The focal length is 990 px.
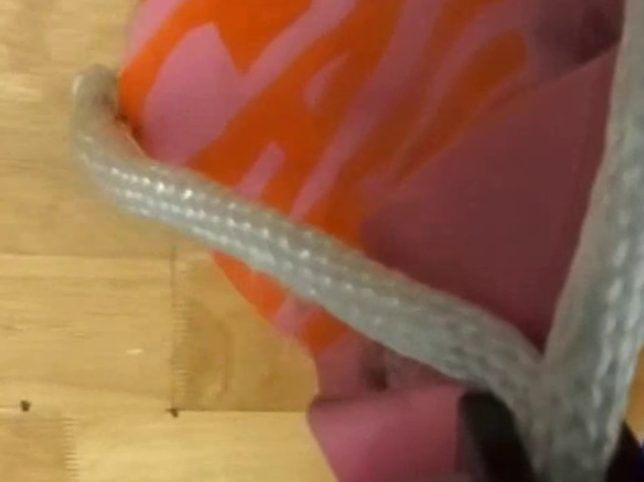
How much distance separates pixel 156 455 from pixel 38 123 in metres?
0.165

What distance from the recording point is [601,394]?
143 millimetres

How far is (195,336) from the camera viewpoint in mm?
433

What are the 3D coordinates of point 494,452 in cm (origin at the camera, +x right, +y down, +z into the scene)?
(2.5, 3.1, 14.2)

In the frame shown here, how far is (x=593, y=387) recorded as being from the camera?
0.143 metres

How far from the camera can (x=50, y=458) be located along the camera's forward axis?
456 millimetres

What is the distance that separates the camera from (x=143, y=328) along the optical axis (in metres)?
0.429

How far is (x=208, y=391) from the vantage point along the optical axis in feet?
1.464

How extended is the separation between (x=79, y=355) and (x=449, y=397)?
29.7 centimetres

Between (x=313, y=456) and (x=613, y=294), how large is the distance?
1.120 feet

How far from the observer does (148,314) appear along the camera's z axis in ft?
1.399

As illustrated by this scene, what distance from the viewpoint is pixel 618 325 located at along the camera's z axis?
14.4cm

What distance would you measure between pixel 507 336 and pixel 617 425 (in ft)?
0.075

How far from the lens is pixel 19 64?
375 mm

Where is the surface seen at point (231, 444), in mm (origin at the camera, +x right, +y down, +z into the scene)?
(-42, 96, 461)

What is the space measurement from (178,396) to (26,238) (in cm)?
9.8

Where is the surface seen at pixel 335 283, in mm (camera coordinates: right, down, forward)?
(2, 7, 171)
